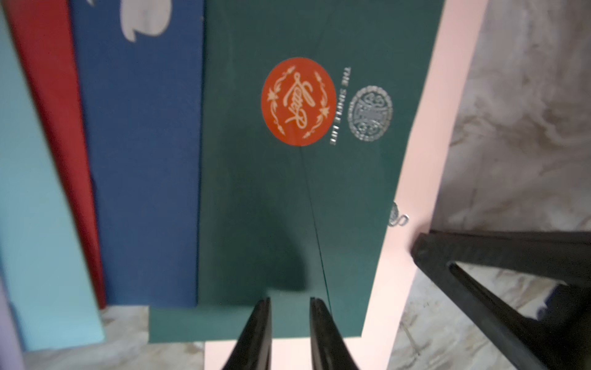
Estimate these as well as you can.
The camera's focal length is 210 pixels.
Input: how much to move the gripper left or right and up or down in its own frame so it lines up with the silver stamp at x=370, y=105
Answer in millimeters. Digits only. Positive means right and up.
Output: [35, 78]
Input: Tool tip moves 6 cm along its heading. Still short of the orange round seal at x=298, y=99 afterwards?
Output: No
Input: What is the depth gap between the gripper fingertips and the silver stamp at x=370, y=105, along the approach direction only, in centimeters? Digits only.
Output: 3.6
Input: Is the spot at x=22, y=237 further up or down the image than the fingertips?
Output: Up
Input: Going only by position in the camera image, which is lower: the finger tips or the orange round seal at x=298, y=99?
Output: The finger tips
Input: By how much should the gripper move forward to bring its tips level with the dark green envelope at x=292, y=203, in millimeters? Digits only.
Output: 20
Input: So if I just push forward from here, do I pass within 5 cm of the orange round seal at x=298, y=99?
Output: No
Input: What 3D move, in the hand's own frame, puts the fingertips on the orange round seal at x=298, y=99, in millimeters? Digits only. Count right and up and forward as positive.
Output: [3, 81, 29]
